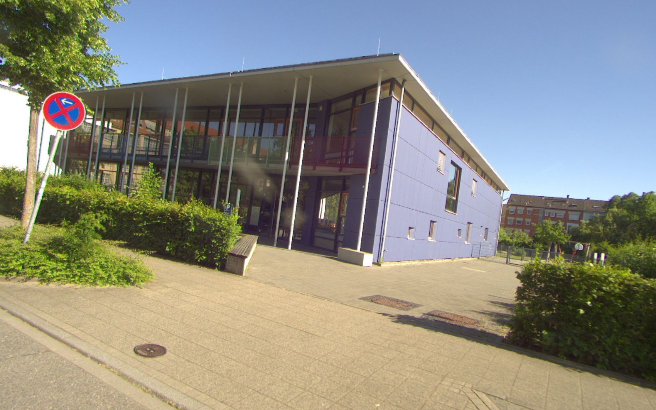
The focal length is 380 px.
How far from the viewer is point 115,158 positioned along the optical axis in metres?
23.7

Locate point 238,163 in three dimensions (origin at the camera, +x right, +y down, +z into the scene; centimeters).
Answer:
(-421, -185, 1815)

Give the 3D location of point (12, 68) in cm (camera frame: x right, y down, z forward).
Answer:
(-501, -208, 629)

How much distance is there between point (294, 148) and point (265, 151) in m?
1.63

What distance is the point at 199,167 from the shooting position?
69.8 ft

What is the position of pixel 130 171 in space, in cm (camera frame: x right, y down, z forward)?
(-1298, -213, 2551)

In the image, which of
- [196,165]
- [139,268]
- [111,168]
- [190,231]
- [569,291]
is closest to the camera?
[569,291]

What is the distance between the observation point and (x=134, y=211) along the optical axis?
10181mm

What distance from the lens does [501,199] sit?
38.3 metres

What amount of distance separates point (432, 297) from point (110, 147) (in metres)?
22.7

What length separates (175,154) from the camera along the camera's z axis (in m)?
20.6

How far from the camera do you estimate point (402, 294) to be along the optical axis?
8.48 metres

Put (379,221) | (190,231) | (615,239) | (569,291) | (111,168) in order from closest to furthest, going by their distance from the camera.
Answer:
(569,291) < (190,231) < (379,221) < (111,168) < (615,239)

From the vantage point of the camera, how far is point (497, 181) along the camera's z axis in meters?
34.2

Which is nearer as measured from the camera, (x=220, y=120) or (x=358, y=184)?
(x=358, y=184)

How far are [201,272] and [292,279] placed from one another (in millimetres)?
1958

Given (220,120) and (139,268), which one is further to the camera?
(220,120)

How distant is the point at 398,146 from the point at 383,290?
7.64 meters

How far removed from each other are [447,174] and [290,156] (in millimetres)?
9413

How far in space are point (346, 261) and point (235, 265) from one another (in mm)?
5931

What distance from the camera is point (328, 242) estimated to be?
17.0 meters

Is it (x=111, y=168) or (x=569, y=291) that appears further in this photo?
(x=111, y=168)

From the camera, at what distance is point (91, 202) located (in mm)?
11361
